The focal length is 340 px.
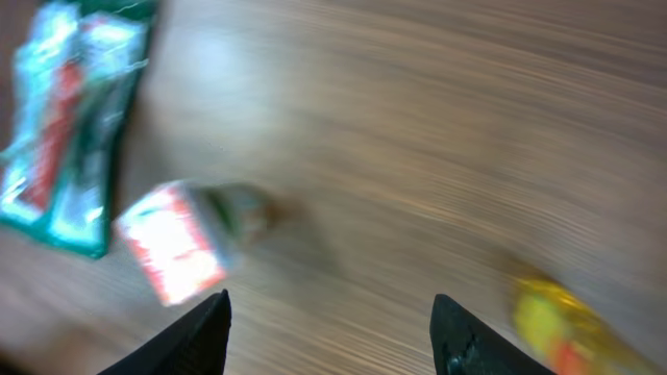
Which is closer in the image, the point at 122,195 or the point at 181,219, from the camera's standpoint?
the point at 181,219

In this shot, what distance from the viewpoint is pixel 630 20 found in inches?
9.84

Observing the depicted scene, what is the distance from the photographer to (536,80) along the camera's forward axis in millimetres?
267

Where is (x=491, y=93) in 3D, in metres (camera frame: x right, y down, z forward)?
(0.132, -0.077, 0.275)

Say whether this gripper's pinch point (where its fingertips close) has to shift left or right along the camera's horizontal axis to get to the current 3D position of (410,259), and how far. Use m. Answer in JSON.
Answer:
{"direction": "right", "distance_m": 0.072}

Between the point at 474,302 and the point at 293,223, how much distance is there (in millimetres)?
177

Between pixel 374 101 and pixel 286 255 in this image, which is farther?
pixel 286 255

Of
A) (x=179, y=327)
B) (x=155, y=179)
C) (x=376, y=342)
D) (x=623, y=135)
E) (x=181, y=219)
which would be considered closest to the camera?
(x=179, y=327)

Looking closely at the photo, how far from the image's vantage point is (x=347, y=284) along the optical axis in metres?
0.317

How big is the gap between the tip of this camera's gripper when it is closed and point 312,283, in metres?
0.239

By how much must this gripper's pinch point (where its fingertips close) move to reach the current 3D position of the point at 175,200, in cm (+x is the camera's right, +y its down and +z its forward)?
(-10.2, -2.6, 12.8)

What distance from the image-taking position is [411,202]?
29.7 centimetres

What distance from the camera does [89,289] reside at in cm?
39.1

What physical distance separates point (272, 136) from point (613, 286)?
31.3 cm

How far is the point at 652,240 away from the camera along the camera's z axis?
25.8cm

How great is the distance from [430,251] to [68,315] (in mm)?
428

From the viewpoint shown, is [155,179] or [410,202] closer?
[410,202]

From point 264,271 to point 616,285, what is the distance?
0.989 feet

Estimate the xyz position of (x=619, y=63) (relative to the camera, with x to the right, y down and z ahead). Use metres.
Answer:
(0.219, -0.094, 0.253)

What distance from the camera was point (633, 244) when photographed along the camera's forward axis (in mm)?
261

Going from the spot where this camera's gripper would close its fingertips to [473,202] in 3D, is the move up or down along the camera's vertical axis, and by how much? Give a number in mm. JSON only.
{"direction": "up", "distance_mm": 21}

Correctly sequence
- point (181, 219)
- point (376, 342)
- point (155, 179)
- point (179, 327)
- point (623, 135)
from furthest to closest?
point (155, 179) → point (376, 342) → point (623, 135) → point (181, 219) → point (179, 327)

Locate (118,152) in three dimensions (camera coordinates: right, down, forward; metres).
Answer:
(-0.229, -0.037, 0.363)

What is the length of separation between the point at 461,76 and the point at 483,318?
208mm

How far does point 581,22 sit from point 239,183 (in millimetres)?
317

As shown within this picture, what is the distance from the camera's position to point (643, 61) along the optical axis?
0.250 meters

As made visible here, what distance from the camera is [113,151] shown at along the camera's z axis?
1.174 feet
